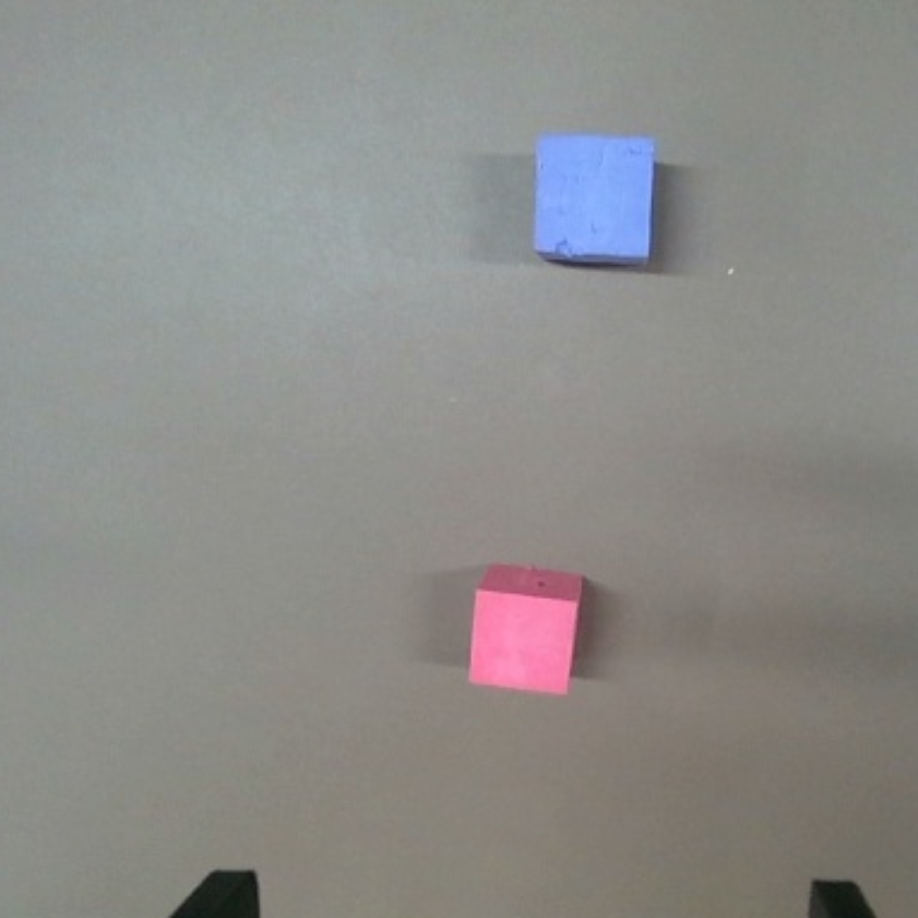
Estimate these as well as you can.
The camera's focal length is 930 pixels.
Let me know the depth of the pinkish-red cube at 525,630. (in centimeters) The pinkish-red cube at 525,630 has a depth from the camera of 55.1 cm.
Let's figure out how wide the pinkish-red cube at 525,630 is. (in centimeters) The breadth of the pinkish-red cube at 525,630 is about 6.2 cm.
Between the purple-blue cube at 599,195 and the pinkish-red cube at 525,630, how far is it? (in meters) Going straight from the pinkish-red cube at 525,630 to the purple-blue cube at 599,195 covers 0.244 m.
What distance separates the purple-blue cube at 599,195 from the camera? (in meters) Seen from the camera, the purple-blue cube at 599,195 lies at a depth of 0.485 m.
